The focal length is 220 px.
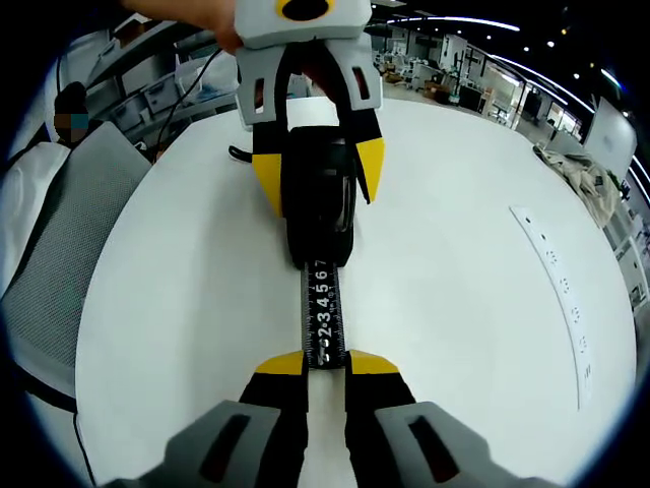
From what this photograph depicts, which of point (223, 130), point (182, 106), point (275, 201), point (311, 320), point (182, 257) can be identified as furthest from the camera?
point (182, 106)

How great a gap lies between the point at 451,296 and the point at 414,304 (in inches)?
1.33

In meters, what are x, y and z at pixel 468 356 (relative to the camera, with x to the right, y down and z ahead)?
(0.101, 0.076, 0.118)

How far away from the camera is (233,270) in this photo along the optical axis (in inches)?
6.32

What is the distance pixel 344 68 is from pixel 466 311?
0.644 ft

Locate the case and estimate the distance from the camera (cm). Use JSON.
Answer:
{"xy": [319, 198], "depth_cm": 11.6}

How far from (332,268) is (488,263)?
14.9 centimetres

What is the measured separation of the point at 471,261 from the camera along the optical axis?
164mm

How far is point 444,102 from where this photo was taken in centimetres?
308.1

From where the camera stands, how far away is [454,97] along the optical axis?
2.947 metres

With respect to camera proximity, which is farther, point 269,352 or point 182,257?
point 182,257

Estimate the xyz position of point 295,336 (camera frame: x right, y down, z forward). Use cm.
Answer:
(-2.2, 5.6, 13.2)

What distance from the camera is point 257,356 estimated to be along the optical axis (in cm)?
12.3

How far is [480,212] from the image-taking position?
20.2 cm

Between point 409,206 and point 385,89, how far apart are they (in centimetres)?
443.1

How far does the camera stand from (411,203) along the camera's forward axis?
205mm

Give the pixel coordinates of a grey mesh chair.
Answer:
(63,235)

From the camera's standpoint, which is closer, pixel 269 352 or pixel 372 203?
pixel 269 352

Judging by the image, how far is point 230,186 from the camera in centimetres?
22.6
